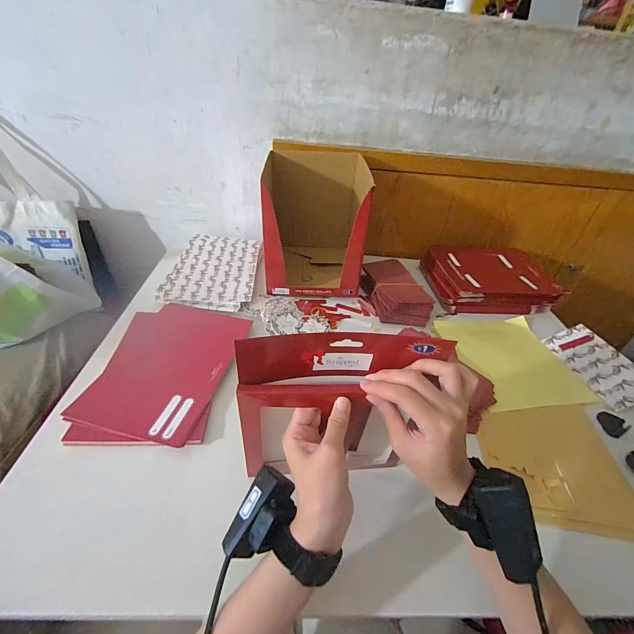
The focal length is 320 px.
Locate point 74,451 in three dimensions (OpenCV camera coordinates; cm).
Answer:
(-30.1, 16.8, 39.2)

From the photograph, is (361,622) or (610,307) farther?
(610,307)

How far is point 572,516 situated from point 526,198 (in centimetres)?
74.2

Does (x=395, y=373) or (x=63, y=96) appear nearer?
(x=395, y=373)

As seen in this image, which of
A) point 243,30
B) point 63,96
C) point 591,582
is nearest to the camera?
point 591,582

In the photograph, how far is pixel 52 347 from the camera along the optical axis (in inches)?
26.94

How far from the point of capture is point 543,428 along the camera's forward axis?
0.487m

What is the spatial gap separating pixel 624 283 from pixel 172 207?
4.923 feet

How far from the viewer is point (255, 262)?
29.85 inches

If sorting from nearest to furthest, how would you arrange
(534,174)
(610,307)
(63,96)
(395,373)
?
1. (395,373)
2. (63,96)
3. (534,174)
4. (610,307)

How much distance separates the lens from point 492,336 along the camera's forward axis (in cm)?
65.9

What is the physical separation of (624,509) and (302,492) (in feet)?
1.446

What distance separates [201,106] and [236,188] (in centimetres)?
17.9

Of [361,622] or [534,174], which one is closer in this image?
[361,622]

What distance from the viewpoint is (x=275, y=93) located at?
26.69 inches

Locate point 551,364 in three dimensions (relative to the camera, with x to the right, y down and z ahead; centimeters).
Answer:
(45.5, 9.3, 61.3)

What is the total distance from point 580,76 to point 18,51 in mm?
1180

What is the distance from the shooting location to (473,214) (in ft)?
2.801

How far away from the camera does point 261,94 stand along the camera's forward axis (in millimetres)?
680

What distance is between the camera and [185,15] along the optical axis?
609 mm

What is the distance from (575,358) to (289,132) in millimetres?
761

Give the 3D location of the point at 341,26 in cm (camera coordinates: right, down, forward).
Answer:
(4.7, -56.7, 61.7)

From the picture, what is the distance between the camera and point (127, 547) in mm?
336
